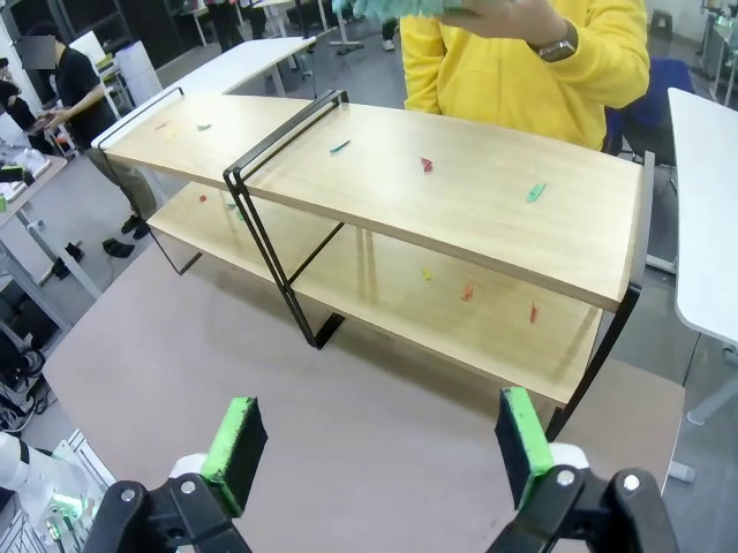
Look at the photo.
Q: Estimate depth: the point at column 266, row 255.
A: Approx. 52.9 cm.
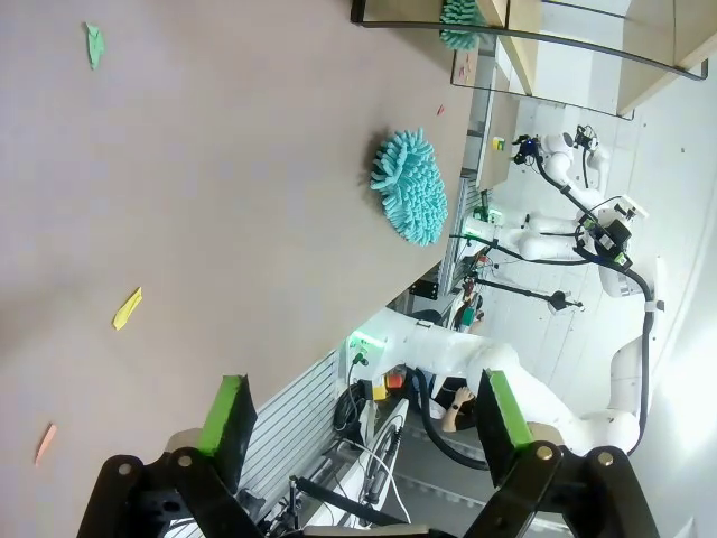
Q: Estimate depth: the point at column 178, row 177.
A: Approx. 24.9 cm.
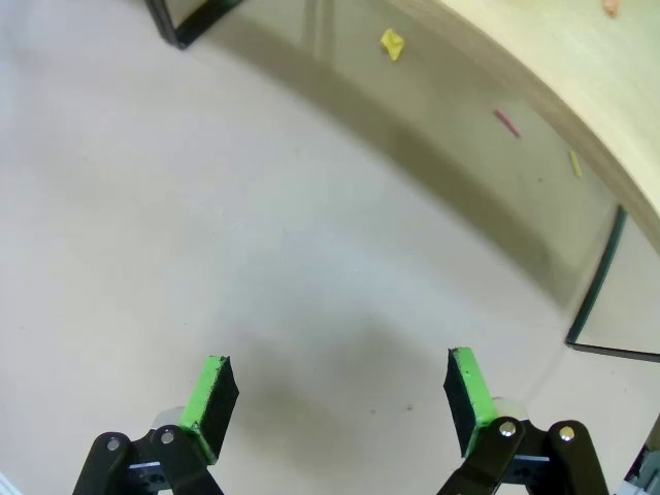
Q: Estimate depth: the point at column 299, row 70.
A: Approx. 25.7 cm.
